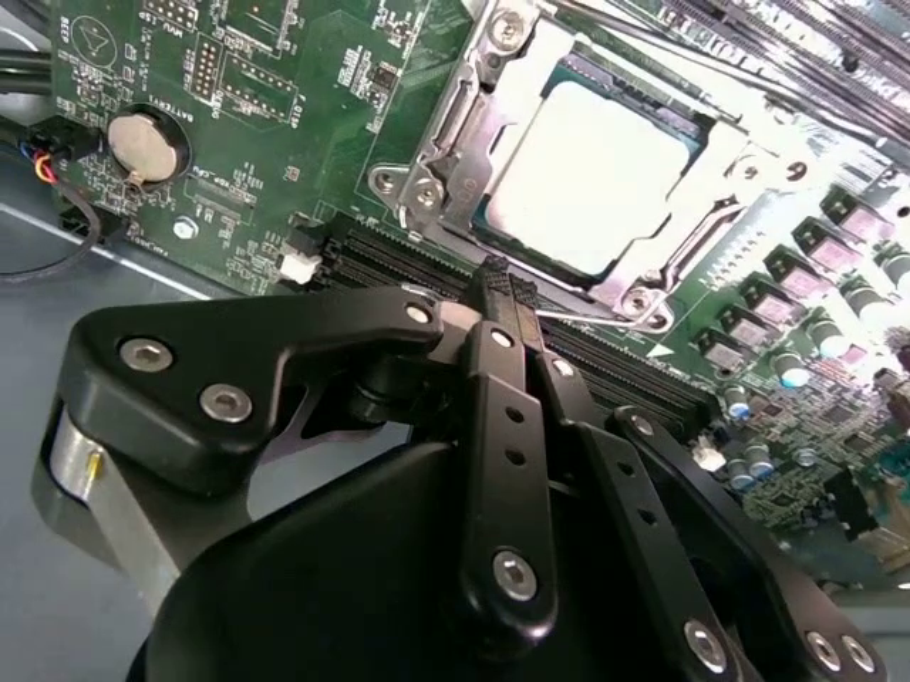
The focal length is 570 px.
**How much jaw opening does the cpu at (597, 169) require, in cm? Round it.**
4 cm

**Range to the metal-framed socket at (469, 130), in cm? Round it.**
14 cm

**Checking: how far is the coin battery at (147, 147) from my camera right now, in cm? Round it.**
16 cm

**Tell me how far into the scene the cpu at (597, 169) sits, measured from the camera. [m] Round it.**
0.14 m

